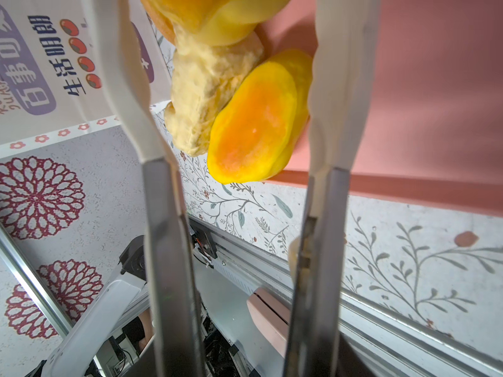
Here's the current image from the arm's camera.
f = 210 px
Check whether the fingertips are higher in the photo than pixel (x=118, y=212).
no
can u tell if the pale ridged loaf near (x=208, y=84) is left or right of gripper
left
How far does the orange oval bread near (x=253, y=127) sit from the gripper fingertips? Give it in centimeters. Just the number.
9.7
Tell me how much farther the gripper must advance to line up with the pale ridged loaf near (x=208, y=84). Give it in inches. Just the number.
3.3
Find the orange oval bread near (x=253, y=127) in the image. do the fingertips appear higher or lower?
lower
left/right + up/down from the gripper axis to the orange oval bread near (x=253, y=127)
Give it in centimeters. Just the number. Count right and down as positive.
(0.4, -5.5)
